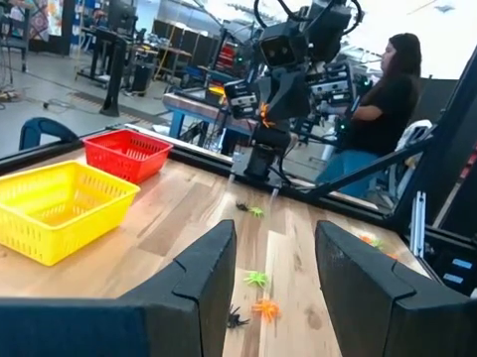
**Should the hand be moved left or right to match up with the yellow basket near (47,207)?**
left

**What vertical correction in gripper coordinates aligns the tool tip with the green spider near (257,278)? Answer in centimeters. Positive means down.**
21

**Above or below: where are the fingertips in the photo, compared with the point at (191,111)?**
below

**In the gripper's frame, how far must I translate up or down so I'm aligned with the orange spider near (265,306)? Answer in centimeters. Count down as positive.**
21

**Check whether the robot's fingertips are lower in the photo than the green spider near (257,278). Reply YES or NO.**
NO

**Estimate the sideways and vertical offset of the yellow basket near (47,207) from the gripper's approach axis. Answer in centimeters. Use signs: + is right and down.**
[-27, 12]

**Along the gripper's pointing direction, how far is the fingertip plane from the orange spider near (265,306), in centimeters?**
21

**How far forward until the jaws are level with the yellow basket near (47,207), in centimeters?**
28

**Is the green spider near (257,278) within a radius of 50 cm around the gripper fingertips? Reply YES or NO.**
YES

